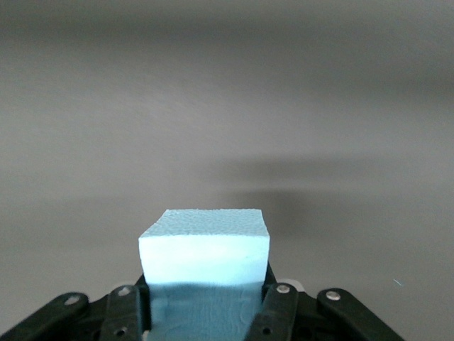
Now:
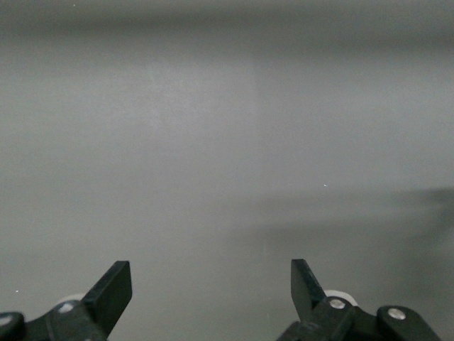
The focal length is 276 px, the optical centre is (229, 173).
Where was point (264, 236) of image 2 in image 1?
out of view
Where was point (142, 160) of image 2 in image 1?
[132, 233]
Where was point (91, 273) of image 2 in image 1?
out of view
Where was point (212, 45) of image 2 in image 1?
[247, 68]
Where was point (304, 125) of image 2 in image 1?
[376, 197]
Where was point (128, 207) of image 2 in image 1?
hidden
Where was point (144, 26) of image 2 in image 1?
[142, 32]
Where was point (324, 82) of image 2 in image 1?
[414, 136]
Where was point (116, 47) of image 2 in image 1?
[97, 63]
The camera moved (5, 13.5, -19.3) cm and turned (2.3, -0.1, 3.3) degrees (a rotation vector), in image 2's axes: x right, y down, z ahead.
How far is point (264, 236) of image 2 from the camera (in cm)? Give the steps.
In image 1: out of view, so can't triangulate
Estimated depth ≈ 60.0 cm
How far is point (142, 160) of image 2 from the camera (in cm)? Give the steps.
In image 1: (132, 233)
Lens distortion: small
With the camera's turn undone = (132, 233) rotated by (-2.3, 0.1, -3.3) degrees = (136, 250)
Disparity in y = 250 - 160 = 90 px
Pixels from centre = 250 - 173 = 77 px
Depth = (focal length × move down - pixels from centre × move ahead) / disparity = (276 × 13.5 - 77 × (-19.3)) / 90 = (3726 - (-1486.1)) / 90 = 5212.1 / 90 = 57.9 cm
